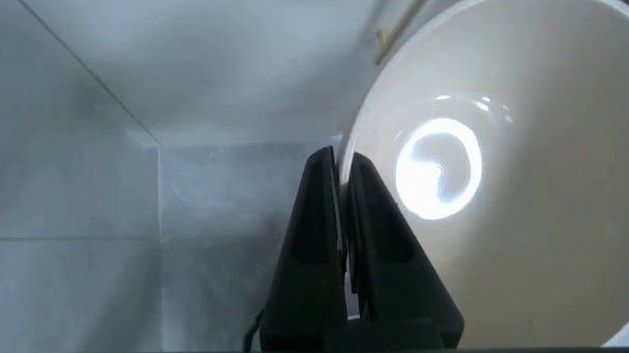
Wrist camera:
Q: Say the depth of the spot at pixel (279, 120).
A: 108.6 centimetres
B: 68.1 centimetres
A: B
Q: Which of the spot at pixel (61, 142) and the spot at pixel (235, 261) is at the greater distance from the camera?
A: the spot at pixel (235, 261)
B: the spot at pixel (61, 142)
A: A
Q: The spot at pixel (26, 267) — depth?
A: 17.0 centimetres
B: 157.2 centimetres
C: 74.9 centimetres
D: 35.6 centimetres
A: D
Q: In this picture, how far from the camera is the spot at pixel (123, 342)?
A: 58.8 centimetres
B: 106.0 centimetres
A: A
